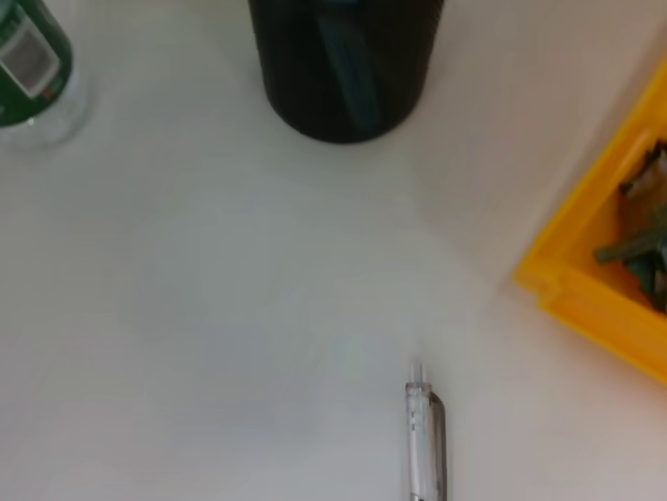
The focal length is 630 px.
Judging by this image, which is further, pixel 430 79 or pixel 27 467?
pixel 430 79

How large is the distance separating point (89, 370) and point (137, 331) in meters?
0.03

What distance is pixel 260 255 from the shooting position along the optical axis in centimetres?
28.9

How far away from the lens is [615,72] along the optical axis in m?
0.32

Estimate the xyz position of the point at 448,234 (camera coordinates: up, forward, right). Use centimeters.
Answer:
(0.8, 29.2, 5.0)

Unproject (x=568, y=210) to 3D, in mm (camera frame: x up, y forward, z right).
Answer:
(14, 212, 76)

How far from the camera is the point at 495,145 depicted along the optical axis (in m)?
0.31

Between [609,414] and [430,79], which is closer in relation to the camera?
[609,414]

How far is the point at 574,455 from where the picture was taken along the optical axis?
26.3 centimetres

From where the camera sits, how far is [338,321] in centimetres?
27.9

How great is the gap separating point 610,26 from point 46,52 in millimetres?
271

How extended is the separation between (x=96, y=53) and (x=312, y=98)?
0.13 m

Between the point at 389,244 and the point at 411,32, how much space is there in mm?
93

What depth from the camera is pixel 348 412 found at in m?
0.27

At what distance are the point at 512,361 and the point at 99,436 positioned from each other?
0.18 metres

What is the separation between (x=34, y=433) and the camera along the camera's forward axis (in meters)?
0.27

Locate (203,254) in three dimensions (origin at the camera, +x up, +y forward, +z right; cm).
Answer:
(-0.1, 28.9, -6.3)

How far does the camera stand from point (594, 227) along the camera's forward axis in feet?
0.95

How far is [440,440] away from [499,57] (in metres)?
0.19

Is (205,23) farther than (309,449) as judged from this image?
Yes

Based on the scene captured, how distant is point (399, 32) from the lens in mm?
240
